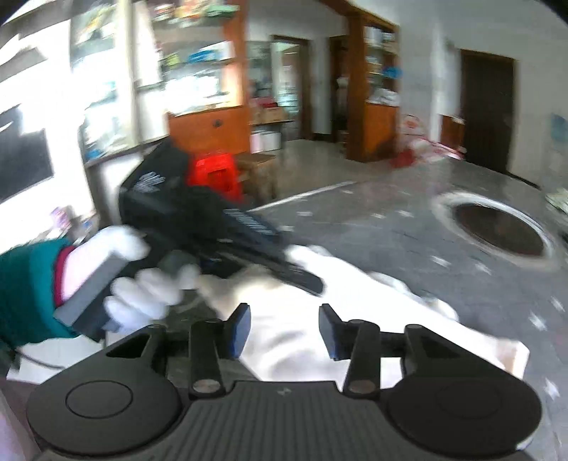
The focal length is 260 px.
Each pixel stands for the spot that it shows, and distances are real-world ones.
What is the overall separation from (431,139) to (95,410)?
4029 mm

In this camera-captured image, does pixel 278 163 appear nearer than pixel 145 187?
No

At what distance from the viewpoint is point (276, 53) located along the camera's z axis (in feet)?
12.358

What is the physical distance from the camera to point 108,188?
1.429 metres

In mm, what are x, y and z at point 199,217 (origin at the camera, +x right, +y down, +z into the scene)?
(-59, -19, 178)

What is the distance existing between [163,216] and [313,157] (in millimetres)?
3694

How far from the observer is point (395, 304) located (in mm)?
196

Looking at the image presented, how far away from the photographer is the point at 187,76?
5.641 ft

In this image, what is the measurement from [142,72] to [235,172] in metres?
1.092

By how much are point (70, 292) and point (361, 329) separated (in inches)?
7.60

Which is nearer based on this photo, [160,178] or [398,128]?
[160,178]

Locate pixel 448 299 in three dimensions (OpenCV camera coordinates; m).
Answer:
(0.185, 0.062, 0.250)

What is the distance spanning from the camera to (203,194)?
0.174 m

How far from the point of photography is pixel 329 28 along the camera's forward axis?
358.2 cm

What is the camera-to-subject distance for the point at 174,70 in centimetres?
161.9

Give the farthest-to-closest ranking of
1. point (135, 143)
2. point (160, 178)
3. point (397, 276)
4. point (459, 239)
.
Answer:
point (135, 143) > point (459, 239) > point (397, 276) > point (160, 178)

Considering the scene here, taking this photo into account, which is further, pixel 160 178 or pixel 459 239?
pixel 459 239

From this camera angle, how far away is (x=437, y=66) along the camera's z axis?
2.563 meters

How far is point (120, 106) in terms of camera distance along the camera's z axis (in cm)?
121.5

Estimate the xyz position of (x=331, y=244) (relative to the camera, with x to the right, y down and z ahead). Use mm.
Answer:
(65, -1, 359)

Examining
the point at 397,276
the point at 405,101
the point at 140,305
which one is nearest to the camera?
the point at 140,305

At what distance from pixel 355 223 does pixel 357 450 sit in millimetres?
394

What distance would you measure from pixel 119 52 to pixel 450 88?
4241 mm
